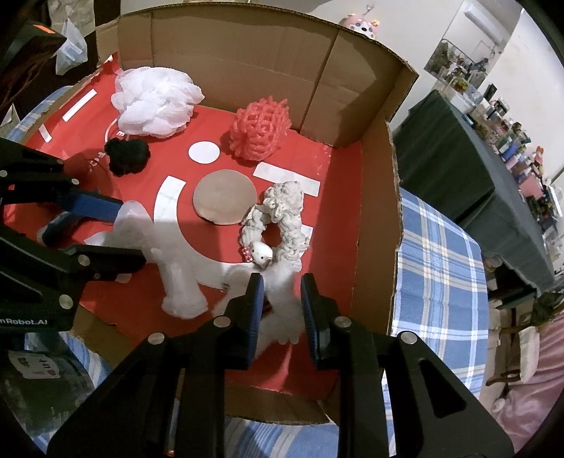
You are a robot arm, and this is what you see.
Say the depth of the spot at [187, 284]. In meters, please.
0.122 m
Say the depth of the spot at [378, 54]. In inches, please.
5.4 in
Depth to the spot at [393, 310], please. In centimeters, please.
8.9 cm
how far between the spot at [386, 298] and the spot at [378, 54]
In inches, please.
7.8 in
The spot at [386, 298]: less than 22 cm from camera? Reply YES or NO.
YES
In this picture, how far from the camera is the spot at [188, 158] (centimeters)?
19.1 cm
